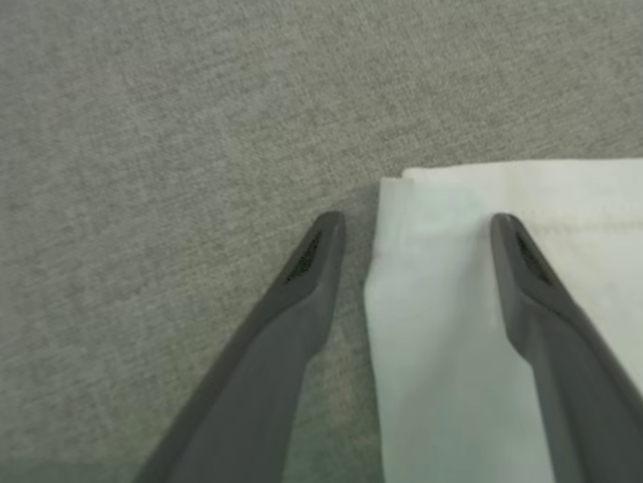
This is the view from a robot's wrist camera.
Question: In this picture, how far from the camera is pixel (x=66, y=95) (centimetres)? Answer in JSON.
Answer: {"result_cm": 11.1}

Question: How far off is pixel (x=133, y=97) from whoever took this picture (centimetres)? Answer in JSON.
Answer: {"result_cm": 11.0}

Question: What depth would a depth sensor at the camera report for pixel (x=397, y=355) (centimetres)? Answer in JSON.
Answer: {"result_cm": 9.5}

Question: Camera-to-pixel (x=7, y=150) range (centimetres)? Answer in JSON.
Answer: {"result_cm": 11.0}

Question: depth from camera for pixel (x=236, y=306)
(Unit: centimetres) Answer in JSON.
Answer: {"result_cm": 9.9}

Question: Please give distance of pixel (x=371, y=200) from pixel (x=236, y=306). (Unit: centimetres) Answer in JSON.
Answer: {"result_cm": 3.7}

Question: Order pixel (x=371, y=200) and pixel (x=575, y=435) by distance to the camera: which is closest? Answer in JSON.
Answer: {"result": "pixel (x=575, y=435)"}

